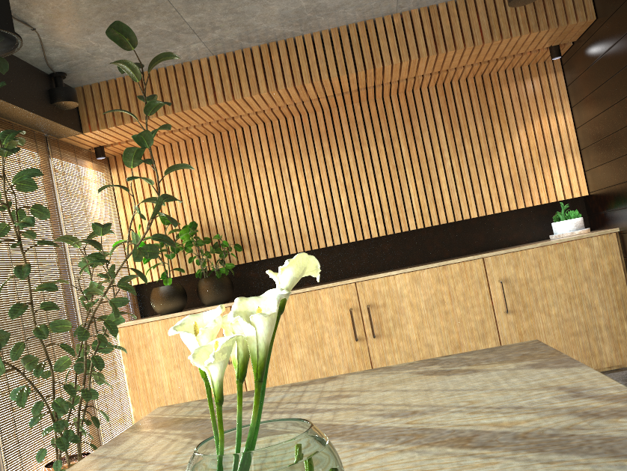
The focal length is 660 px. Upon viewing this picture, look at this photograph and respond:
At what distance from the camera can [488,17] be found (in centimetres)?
579

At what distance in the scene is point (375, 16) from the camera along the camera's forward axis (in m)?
5.84

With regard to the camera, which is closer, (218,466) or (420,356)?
(218,466)

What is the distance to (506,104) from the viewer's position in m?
6.85

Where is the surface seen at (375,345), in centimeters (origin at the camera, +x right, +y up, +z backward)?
(59, -105, -630)

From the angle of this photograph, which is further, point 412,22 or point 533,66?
point 533,66

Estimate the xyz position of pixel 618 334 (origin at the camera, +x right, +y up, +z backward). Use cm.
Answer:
(280, -91, -609)

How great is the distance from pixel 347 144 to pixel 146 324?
2762mm

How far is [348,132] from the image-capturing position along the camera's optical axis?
7.00 metres

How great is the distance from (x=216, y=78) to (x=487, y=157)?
2862 millimetres

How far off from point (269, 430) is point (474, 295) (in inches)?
204

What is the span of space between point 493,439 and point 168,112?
497 cm

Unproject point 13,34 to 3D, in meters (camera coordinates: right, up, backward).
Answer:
(-1.70, 1.14, -3.77)

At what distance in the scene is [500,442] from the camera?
1.64m

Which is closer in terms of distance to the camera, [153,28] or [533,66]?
[153,28]

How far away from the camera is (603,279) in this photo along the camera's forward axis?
6.12 m

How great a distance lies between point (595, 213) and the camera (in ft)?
21.8

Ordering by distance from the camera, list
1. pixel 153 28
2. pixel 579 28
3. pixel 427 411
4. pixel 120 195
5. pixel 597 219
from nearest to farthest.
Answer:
1. pixel 427 411
2. pixel 153 28
3. pixel 579 28
4. pixel 597 219
5. pixel 120 195

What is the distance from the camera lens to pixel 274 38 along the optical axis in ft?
19.3

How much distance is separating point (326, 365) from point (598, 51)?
3.72 meters

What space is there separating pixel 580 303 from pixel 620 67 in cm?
211

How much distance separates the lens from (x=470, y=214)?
691 centimetres

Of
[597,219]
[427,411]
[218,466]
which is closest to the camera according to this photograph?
[218,466]
